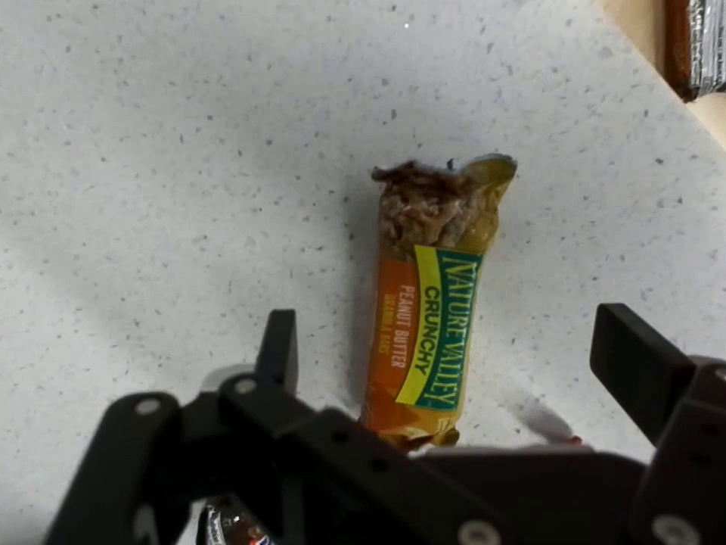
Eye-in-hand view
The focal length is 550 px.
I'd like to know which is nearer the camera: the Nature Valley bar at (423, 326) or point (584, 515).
point (584, 515)
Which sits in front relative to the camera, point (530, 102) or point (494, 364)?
point (530, 102)
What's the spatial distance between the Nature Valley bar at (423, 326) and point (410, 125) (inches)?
~3.0 inches
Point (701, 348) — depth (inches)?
~8.6 inches
